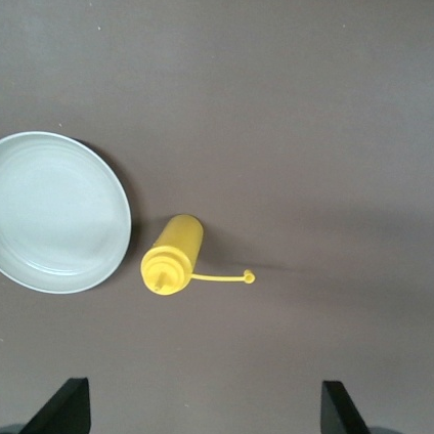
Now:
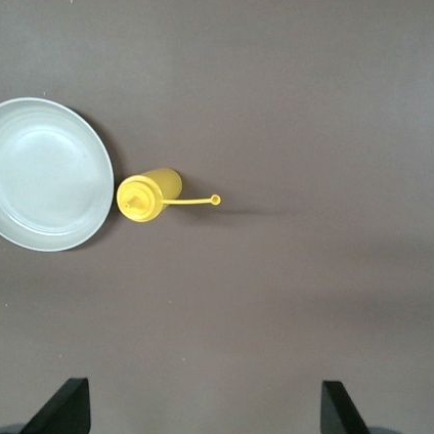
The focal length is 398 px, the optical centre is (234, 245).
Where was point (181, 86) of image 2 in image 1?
[211, 131]
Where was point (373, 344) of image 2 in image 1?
[382, 404]
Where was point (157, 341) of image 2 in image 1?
[160, 386]
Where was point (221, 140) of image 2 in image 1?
[249, 191]
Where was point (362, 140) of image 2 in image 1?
[397, 204]
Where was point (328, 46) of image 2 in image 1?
[372, 104]
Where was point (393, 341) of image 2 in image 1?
[403, 402]
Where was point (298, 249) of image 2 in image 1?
[317, 307]
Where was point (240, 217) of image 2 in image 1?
[260, 271]
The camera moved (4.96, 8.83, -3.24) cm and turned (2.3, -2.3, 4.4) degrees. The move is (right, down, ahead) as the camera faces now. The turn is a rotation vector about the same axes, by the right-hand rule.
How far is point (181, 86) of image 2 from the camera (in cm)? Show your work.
Match in image 1: (211, 131)
Lens distortion: small
Without the rotation = (211, 131) rotated by (-2.3, 2.3, -4.4) degrees = (219, 150)
Shift in y = 150 - 86 = 64 px
Pixels from centre = 150 - 245 = -95 px
Depth = (focal length · move down - pixels from centre · move ahead) / shift = (398 · 8.83 - (-95) · (-3.24)) / 64 = (3514.34 - 307.8) / 64 = 3206.54 / 64 = 50.1 cm
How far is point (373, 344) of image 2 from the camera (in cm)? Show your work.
Match in image 1: (382, 404)
Lens distortion: small
Without the rotation = (382, 404) rotated by (-2.3, 2.3, -4.4) degrees = (416, 413)
Shift in y = 413 - 344 = 69 px
Pixels from centre = 413 - 245 = 168 px
Depth = (focal length · move down - pixels from centre · move ahead) / shift = (398 · 8.83 - 168 · (-3.24)) / 69 = (3514.34 - (-544.32)) / 69 = 4058.66 / 69 = 58.8 cm
